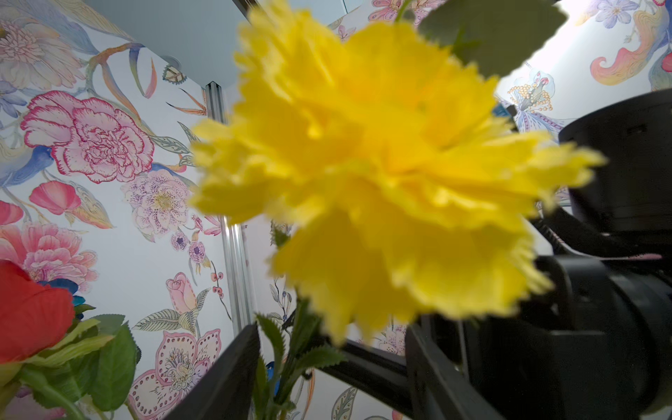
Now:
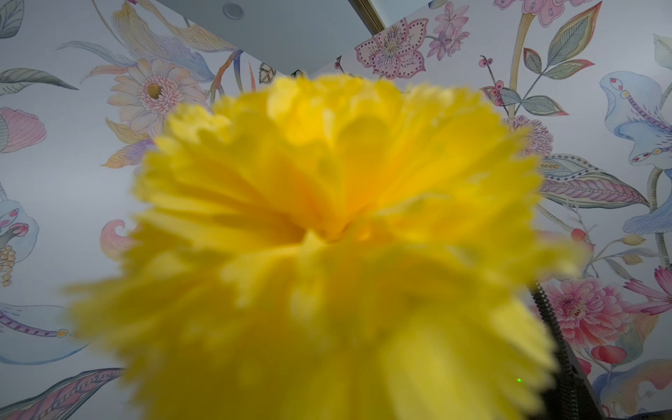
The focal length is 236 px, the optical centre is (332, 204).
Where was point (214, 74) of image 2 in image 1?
[99, 50]
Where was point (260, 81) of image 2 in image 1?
[165, 78]
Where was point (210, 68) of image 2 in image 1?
[93, 43]
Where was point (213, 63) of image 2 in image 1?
[100, 41]
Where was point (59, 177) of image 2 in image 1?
out of view
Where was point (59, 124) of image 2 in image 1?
out of view
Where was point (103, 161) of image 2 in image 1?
out of view
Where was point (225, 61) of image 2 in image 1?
[118, 45]
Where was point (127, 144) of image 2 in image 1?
out of view
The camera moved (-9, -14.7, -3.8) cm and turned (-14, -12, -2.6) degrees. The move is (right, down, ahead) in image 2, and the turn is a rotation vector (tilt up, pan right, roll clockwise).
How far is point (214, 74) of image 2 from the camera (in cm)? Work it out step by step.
Match in image 1: (99, 50)
Lens distortion: small, but non-square pixels can throw off triangulation
Estimated depth ≈ 47.2 cm
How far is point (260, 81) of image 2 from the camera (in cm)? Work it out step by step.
Match in image 1: (165, 78)
Lens distortion: small, but non-square pixels can throw off triangulation
Estimated depth ≈ 57.9 cm
